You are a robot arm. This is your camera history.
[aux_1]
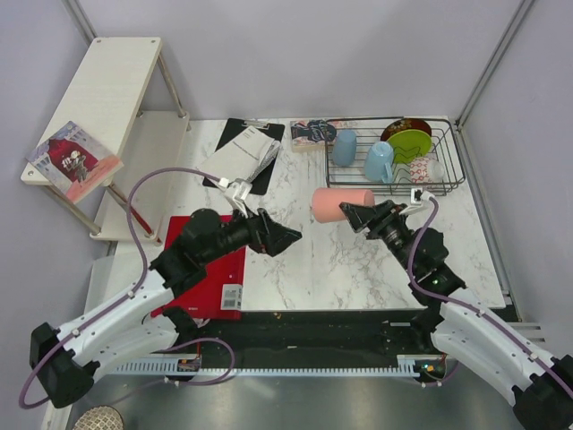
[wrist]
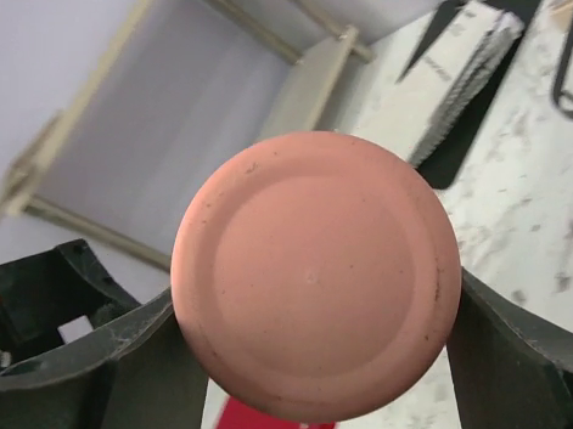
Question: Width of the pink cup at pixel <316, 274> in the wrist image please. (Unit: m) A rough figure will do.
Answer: 0.06

